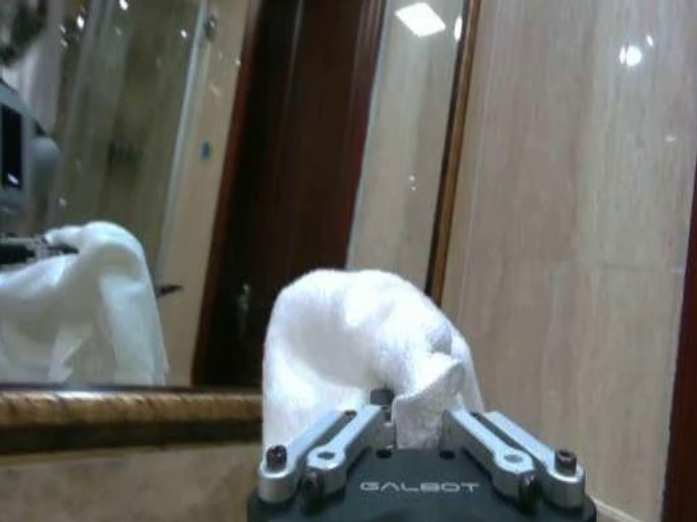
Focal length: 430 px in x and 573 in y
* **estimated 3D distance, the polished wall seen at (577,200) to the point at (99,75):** 6.7 ft.
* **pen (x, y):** Not visible.
